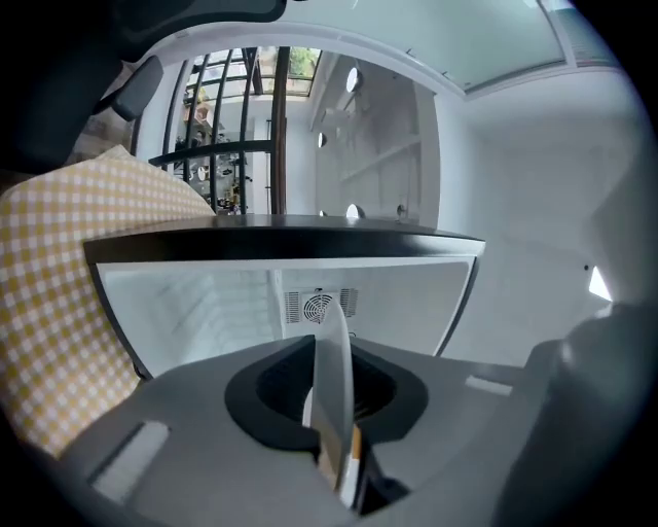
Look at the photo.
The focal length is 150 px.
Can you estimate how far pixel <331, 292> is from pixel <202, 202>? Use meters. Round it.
approx. 0.42 meters
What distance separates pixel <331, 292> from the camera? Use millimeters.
approx. 361 millimeters
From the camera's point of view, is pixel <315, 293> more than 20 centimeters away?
yes
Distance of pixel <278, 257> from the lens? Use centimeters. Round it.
approx. 10 centimeters
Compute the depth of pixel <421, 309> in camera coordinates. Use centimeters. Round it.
approx. 23 centimeters
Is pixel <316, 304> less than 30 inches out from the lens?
yes
